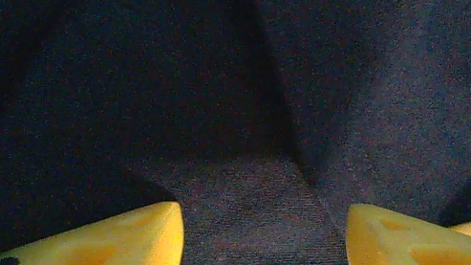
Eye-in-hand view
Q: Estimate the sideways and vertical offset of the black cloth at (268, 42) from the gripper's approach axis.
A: Right by 1 millimeter, up by 41 millimeters.
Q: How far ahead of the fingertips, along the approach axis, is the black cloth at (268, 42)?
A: Approx. 18 millimeters.
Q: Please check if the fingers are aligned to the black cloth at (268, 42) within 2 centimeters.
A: no
